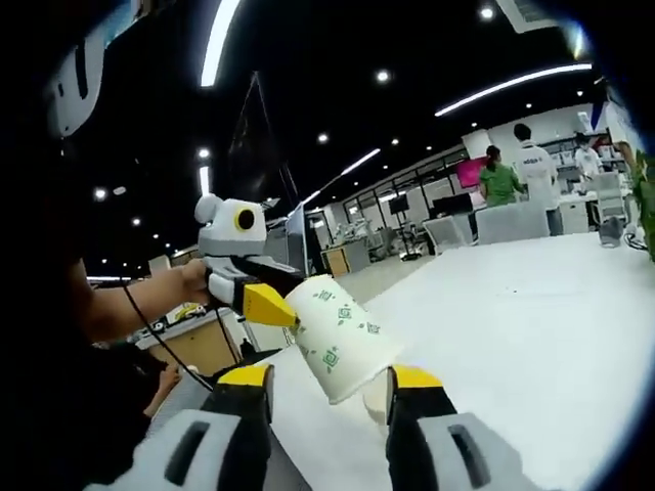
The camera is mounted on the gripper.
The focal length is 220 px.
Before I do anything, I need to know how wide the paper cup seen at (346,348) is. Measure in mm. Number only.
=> 54
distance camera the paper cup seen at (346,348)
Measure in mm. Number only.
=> 130
